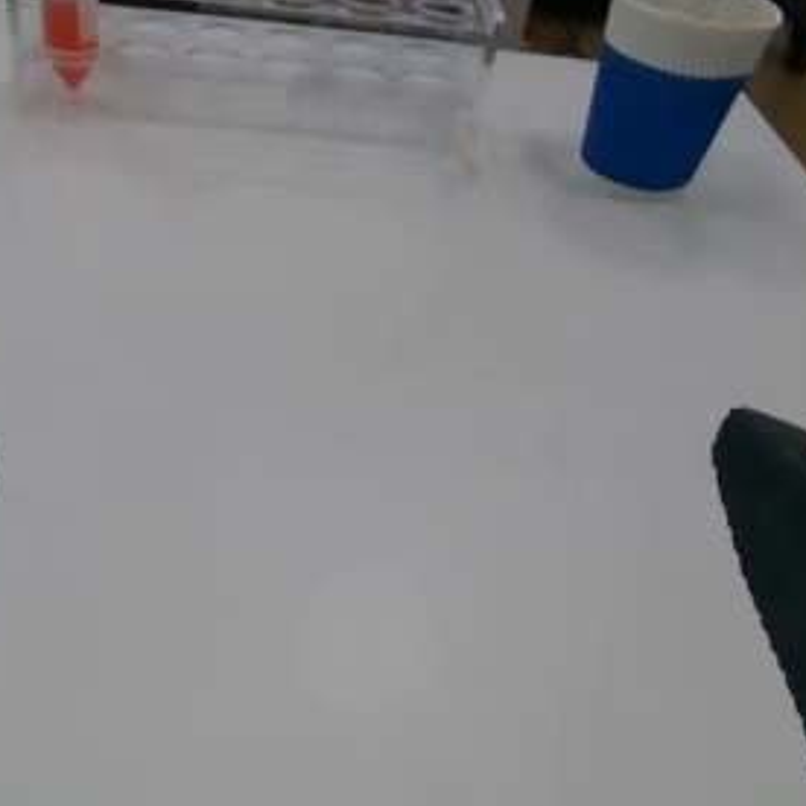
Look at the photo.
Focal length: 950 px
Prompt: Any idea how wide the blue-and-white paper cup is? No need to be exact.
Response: 6 centimeters

